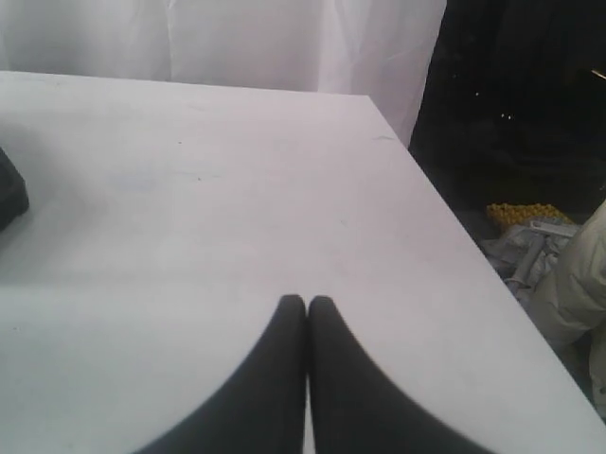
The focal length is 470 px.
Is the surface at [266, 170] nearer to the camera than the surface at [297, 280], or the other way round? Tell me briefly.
That would be the surface at [297, 280].
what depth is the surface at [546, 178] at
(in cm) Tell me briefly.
I'd say 174.9 cm.
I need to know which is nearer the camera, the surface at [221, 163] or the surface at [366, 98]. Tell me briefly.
It's the surface at [221, 163].
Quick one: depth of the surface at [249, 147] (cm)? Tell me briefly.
Roughly 55.2 cm.
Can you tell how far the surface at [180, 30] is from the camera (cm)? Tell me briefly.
Close to 68.3 cm.
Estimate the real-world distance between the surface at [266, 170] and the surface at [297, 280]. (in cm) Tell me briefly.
Estimated: 17.6 cm.
